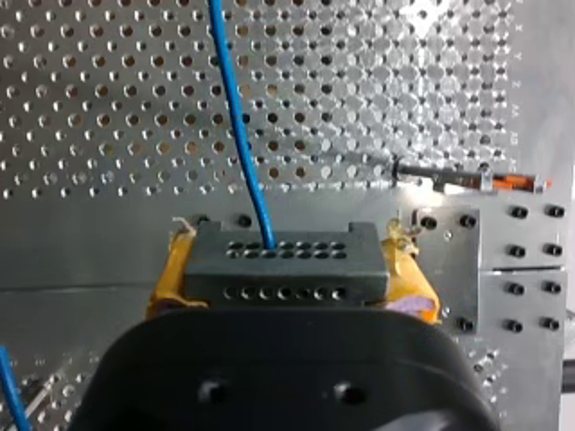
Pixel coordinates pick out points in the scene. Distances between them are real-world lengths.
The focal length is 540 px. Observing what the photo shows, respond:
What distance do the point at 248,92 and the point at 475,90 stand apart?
16.8 cm

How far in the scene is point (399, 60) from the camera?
1.299ft

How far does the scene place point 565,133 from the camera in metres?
0.41

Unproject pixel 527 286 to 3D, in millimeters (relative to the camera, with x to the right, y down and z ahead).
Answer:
(189, 56, 427)

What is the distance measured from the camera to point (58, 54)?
375mm

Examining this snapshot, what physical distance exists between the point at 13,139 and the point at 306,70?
0.700 feet

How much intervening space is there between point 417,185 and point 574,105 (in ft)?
0.43

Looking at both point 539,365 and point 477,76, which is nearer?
point 477,76

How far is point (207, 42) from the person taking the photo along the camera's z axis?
382mm

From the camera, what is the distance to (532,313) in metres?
0.43

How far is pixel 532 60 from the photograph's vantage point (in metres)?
0.40

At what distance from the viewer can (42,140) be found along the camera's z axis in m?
0.38

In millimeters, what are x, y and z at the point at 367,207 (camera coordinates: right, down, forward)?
(61, -6, 409)

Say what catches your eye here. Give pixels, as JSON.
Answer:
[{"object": "connector", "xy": [281, 261]}]

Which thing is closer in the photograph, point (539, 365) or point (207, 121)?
point (207, 121)

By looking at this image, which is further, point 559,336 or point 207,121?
point 559,336

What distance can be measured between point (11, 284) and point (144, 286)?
0.10 meters

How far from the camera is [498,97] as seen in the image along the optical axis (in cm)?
40.6
